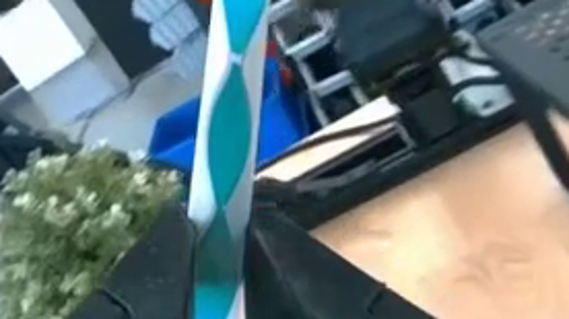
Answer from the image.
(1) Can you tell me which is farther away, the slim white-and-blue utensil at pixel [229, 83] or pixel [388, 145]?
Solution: pixel [388, 145]
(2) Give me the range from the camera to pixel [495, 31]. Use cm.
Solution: 47.4
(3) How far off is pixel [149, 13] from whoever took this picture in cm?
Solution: 271.3
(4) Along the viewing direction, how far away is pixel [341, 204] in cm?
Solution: 64.7
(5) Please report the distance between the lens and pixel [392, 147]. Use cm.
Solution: 66.5
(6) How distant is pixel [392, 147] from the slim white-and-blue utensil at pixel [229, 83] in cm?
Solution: 58.0
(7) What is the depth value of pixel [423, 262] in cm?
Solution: 54.5
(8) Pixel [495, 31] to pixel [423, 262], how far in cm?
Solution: 18.2
